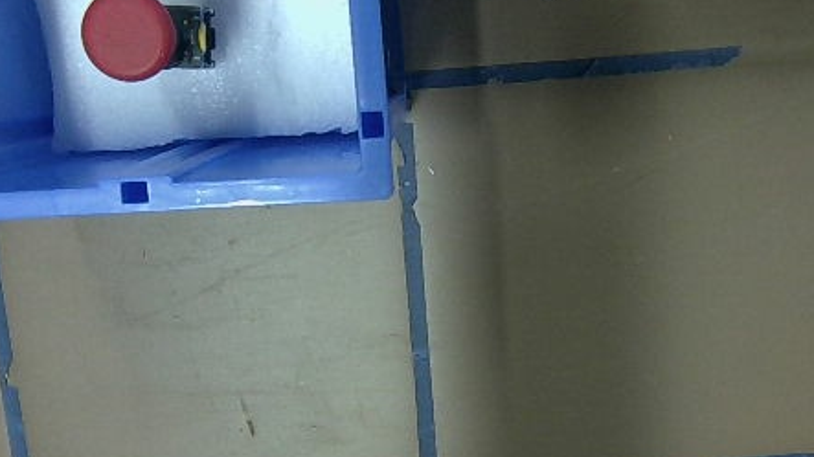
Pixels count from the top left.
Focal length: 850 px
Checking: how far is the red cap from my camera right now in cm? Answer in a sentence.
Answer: The scene depth at the red cap is 35.1 centimeters.
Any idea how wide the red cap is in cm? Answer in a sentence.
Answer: The red cap measures 3.8 centimeters across.
